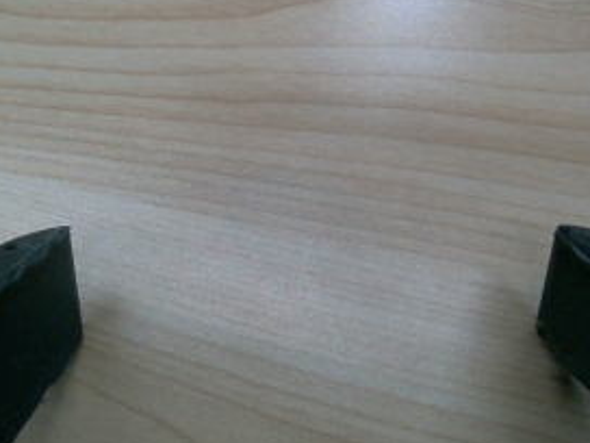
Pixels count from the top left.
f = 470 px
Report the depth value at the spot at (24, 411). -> 0.066 metres.
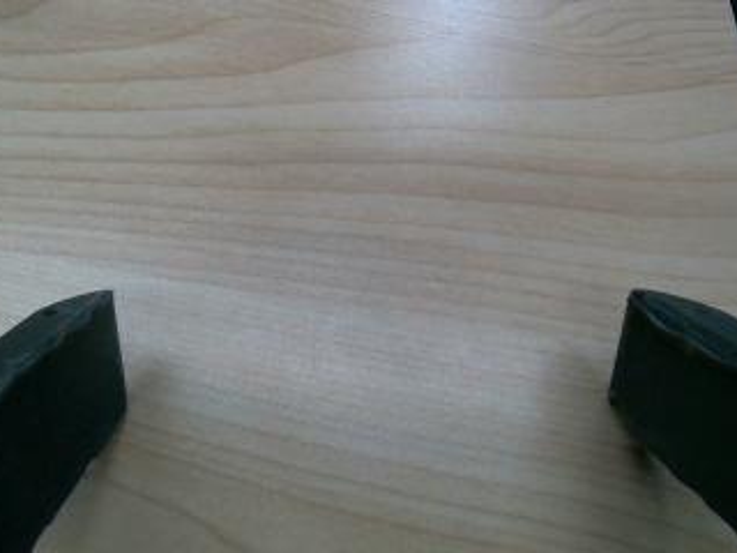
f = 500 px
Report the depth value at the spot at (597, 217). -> 0.122 metres.
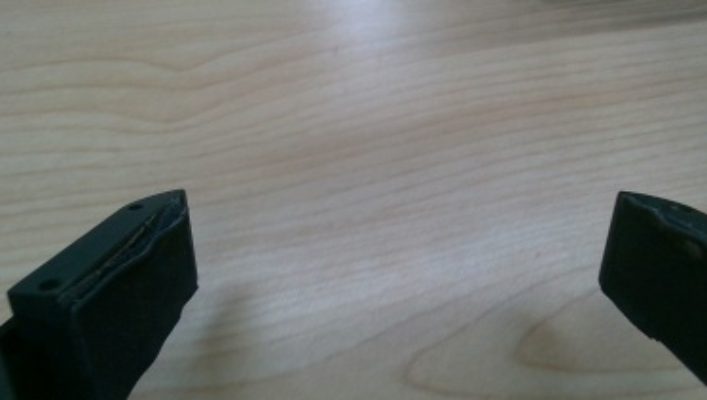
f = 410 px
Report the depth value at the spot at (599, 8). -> 0.178 metres.
